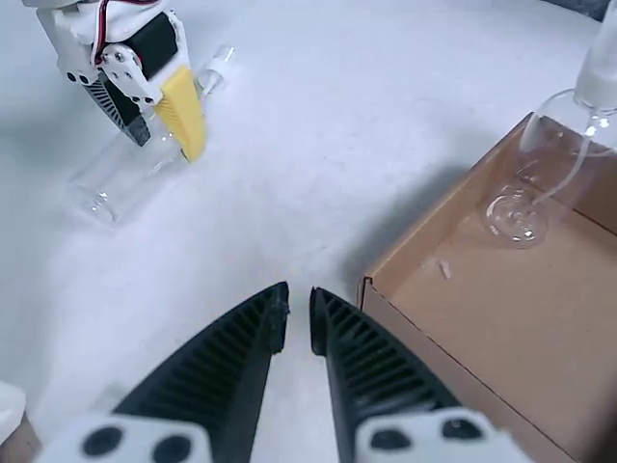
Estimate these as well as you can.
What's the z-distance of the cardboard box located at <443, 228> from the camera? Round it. About 26 centimeters
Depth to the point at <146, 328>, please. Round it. About 25 centimeters
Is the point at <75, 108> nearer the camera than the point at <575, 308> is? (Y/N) N
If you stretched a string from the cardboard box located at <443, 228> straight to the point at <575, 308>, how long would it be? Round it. About 9 centimeters
